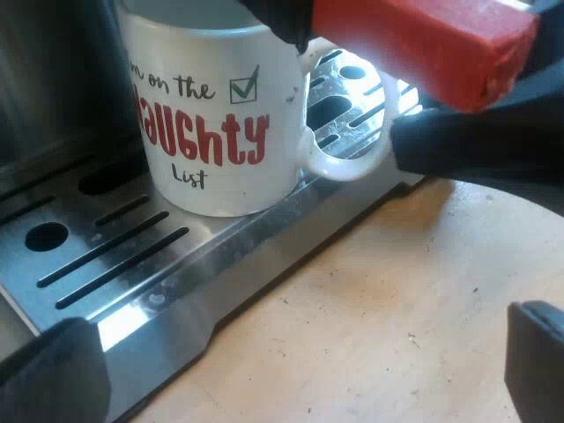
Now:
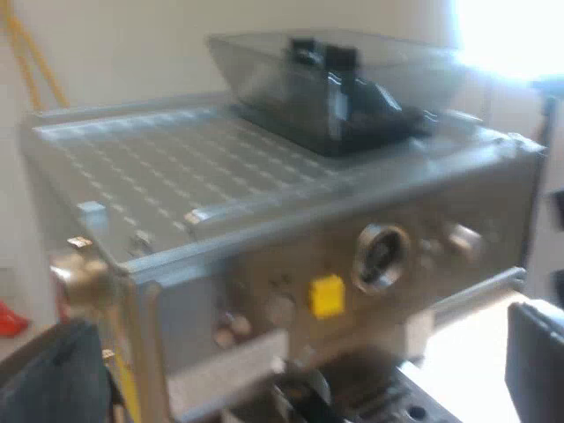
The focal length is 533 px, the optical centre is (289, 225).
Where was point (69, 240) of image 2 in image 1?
out of view
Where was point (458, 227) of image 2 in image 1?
out of view
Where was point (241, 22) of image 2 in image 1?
out of view
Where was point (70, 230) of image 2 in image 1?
out of view
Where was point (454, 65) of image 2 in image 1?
out of view
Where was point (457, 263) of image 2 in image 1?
out of view
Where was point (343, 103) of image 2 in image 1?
out of view
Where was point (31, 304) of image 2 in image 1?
out of view
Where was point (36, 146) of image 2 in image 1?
out of view
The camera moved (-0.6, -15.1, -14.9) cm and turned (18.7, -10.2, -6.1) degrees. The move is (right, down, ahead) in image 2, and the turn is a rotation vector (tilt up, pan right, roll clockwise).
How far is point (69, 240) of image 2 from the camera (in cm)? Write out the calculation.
In image 1: out of view, so can't triangulate
Depth ≈ 30.2 cm
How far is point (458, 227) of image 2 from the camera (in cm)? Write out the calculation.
In image 1: out of view, so can't triangulate
Depth ≈ 35.3 cm
